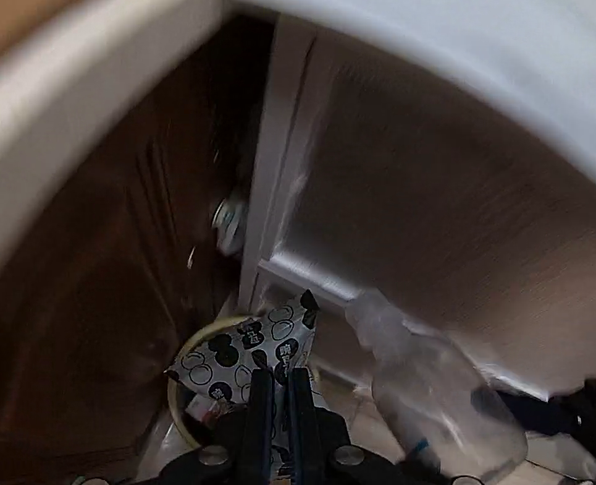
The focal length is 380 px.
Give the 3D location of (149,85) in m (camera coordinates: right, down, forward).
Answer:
(-0.066, -0.073, 0.154)

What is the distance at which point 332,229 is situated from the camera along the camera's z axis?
368 millimetres

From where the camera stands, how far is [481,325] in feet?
1.26

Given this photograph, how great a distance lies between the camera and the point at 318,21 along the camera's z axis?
160 mm

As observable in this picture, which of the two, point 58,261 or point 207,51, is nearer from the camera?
point 58,261

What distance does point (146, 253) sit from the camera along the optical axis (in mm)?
300

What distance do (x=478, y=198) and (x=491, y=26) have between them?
12.5 cm

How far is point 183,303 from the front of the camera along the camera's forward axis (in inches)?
18.97

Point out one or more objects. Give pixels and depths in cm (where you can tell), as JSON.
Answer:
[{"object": "round pale-rimmed waste bin", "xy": [176, 404]}, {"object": "dark wooden cabinet door", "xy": [76, 300], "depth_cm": 21.0}, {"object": "clear plastic bottle", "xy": [434, 393]}]

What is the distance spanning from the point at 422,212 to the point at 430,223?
0.044ft

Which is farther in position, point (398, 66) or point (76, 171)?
point (398, 66)

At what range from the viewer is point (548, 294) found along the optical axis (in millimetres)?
290

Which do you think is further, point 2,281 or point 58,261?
point 58,261

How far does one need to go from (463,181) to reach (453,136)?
0.04m

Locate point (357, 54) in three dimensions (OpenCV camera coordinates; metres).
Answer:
(0.033, -0.103, 0.188)

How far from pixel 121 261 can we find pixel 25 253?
0.12 meters

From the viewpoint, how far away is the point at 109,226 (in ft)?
0.70

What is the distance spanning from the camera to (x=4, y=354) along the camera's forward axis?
144 mm
